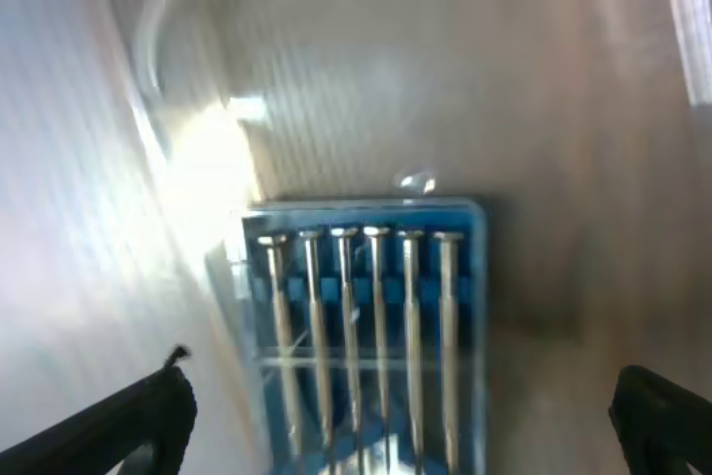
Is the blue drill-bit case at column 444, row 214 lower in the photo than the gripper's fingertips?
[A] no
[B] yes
[A] no

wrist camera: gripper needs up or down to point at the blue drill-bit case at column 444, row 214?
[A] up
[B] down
[A] up

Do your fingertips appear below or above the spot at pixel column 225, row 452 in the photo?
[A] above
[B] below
[A] above

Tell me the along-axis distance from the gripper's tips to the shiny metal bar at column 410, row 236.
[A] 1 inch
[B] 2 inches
[B] 2 inches

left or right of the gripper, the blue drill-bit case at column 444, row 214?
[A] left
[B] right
[B] right

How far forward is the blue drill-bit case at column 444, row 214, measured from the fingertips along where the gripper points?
2 inches

